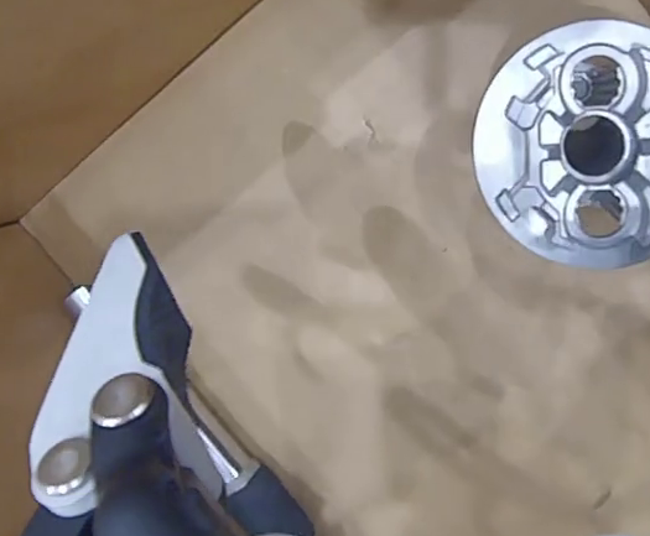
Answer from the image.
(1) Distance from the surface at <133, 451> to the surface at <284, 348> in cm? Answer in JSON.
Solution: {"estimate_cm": 13.7}
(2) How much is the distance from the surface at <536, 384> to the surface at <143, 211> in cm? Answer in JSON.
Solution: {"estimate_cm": 14.8}
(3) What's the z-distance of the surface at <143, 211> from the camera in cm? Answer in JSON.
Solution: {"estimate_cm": 22.5}
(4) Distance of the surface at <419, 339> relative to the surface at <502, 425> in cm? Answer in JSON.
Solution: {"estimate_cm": 4.2}
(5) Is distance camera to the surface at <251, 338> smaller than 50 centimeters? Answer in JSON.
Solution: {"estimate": true}
